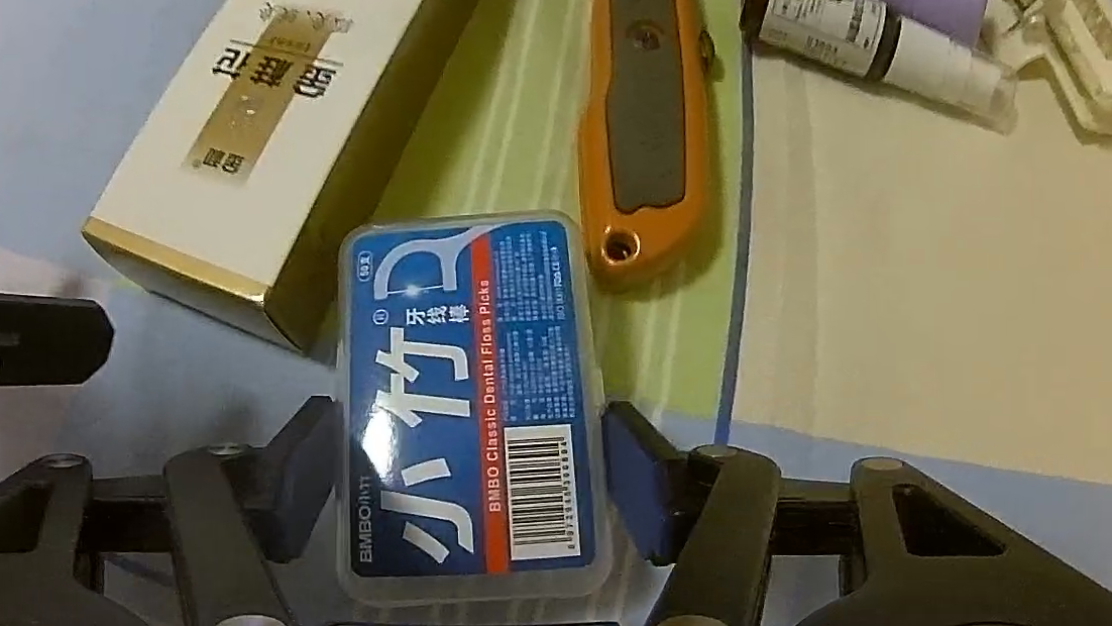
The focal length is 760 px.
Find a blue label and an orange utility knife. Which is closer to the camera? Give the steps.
Blue label: pixel (472, 397), depth ~ 13.4 cm
Orange utility knife: pixel (644, 113), depth ~ 19.4 cm
Depths: 13.4 < 19.4
Closer to the camera: blue label
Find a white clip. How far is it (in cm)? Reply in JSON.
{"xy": [1079, 33], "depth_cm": 17.6}
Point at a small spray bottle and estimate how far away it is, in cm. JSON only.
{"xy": [876, 36], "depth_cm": 19.1}
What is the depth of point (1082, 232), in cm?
17.6
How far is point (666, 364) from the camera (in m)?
0.18
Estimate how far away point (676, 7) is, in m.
0.21
